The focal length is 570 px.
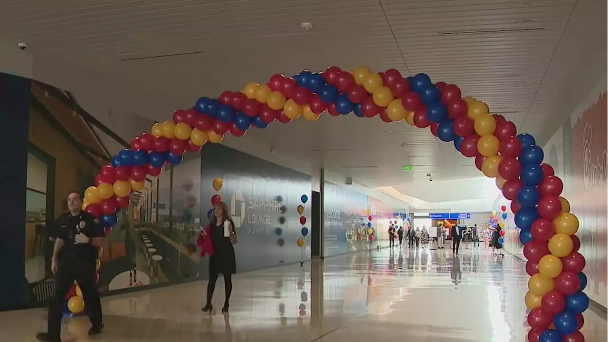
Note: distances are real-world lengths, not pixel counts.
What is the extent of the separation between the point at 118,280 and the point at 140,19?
4489 mm

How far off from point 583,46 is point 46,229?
7.14 meters

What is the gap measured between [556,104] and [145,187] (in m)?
7.24

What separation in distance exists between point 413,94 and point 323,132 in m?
7.94

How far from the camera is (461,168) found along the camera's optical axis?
2000 cm

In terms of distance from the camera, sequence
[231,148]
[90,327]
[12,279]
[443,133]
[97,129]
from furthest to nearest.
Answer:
1. [231,148]
2. [97,129]
3. [12,279]
4. [90,327]
5. [443,133]

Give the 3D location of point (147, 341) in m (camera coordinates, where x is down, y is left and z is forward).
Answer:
(1.61, 1.48, 5.39)

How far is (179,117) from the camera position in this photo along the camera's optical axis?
238 inches

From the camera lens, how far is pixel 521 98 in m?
9.65

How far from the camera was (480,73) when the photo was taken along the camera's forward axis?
8172 millimetres

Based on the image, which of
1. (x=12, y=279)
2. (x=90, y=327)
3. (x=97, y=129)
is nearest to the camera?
(x=90, y=327)

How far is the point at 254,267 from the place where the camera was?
14398 millimetres

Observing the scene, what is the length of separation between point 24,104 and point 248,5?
359cm

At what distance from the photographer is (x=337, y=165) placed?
64.2 feet

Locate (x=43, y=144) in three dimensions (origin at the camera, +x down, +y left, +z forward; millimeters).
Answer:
(-356, 3483, 7633)

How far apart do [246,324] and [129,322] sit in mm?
1330

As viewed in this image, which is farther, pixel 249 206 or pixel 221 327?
pixel 249 206

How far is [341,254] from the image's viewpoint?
923 inches

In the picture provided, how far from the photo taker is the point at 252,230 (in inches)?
565

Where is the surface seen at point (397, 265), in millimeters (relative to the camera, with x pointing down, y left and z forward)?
(2669, -2649, 16094)

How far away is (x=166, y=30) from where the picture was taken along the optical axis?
21.1 ft

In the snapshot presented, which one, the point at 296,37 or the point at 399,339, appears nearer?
the point at 399,339

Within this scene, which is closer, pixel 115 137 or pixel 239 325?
pixel 239 325
